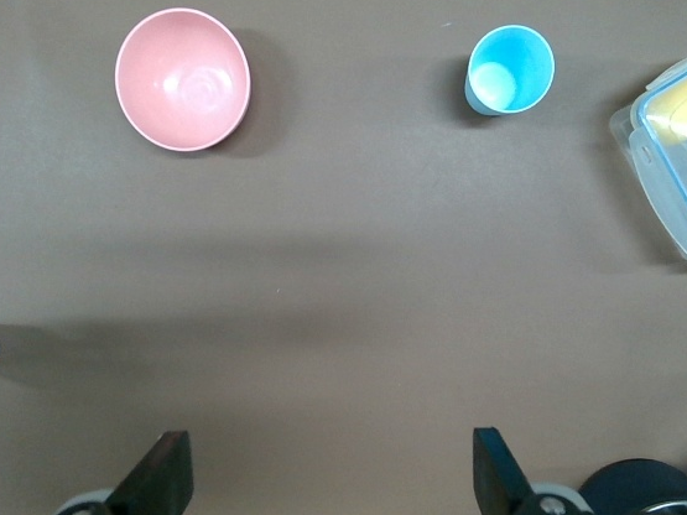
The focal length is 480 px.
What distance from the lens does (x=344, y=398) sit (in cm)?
56.1

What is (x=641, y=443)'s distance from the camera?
0.54 metres

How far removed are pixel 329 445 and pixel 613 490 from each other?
1.060 ft

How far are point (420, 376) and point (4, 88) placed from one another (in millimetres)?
565

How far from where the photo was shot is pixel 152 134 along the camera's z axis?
48.9cm

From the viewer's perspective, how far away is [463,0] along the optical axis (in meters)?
0.49

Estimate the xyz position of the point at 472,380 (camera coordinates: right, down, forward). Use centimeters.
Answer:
(14.9, 14.3, 54.7)

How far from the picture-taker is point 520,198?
1.688 ft

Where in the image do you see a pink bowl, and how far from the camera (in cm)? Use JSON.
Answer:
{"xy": [183, 79], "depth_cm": 51.0}

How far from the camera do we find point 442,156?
1.688 feet

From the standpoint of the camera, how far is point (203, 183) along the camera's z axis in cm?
53.8

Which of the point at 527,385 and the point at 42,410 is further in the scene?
the point at 42,410

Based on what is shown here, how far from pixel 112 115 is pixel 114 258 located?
6.24 inches

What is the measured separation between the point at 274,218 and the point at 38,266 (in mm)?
283

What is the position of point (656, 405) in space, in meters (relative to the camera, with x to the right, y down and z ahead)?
(0.364, 0.172, 0.535)

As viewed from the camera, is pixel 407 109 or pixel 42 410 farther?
pixel 42 410

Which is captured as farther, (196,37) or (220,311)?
(220,311)

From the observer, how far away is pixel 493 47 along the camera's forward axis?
459 millimetres
